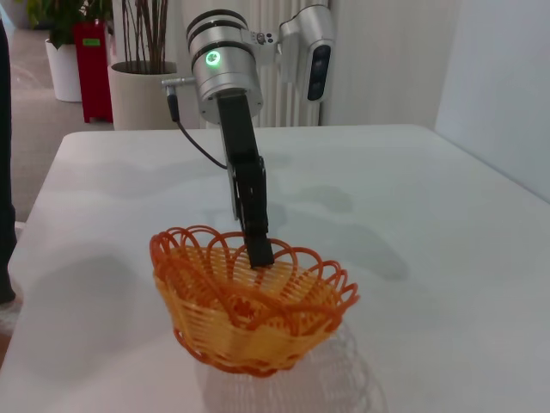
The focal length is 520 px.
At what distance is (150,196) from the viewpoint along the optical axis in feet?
1.964

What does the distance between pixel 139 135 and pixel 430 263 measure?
1.633 feet

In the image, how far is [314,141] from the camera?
0.805 m

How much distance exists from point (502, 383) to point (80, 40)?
335.3 cm

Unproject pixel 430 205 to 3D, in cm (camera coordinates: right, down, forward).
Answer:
(17.5, -0.3, 60.8)

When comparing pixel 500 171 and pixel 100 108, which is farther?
pixel 100 108

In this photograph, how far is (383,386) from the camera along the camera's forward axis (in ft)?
1.128

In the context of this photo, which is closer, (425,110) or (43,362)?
(43,362)

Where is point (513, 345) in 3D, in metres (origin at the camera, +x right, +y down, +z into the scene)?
(0.172, 0.102, 0.388)

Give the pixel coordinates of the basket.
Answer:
[250,319]

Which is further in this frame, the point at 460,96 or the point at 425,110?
the point at 425,110

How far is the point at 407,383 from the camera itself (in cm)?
34.8

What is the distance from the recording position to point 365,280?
0.457 meters

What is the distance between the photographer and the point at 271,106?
6.272ft

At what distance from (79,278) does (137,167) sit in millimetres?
260

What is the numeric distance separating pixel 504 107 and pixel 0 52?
3.349ft

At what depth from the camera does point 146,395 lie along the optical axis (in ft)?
1.081

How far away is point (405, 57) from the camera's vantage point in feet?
4.082
